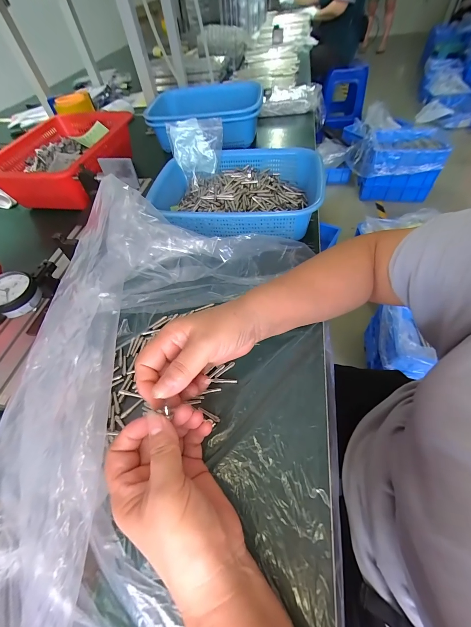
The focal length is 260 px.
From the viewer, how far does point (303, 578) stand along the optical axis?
0.210m

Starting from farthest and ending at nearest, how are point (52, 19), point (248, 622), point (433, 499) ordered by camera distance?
point (52, 19), point (433, 499), point (248, 622)

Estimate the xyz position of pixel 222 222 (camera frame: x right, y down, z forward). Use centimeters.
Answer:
(-1.9, -13.9, 40.2)

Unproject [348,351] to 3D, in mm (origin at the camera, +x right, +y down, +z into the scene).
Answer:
(475, 158, 1108)

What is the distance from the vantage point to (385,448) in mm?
352

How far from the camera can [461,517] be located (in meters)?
0.180

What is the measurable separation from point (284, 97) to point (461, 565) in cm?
96.8

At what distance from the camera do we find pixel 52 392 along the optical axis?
0.685 ft

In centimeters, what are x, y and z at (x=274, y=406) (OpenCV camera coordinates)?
(4.3, 10.1, 28.6)

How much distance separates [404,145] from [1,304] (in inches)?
79.88

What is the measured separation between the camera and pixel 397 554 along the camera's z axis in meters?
0.288

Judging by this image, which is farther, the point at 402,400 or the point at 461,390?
the point at 402,400

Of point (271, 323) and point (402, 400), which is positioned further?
point (402, 400)

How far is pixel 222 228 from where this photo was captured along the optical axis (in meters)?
0.409

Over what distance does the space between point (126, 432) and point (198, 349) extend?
0.090 m

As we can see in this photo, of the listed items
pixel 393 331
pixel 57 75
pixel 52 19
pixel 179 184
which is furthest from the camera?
pixel 57 75

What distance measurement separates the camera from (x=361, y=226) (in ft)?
4.041

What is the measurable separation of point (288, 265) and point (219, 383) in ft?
0.649

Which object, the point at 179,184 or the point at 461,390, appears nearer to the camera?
the point at 461,390

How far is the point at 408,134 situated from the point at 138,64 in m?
1.588

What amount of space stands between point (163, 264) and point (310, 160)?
0.334 metres

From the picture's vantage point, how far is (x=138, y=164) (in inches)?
28.85

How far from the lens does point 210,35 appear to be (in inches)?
51.21
